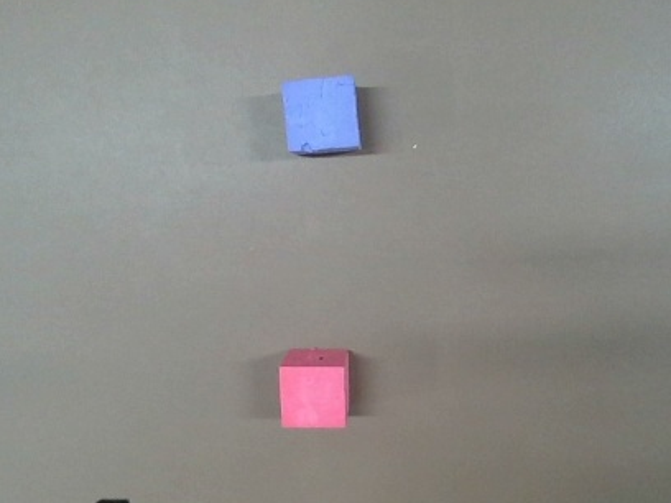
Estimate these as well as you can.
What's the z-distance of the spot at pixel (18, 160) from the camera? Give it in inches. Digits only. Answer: 25.0
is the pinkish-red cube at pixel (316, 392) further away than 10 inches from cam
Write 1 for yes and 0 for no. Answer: 1
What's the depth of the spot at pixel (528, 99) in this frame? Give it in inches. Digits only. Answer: 23.4
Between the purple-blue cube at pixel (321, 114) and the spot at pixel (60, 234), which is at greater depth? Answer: spot at pixel (60, 234)
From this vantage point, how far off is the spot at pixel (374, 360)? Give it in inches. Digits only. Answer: 24.8
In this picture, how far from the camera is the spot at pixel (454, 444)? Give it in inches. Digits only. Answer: 24.9
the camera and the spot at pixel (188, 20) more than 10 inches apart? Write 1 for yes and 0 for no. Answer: 1
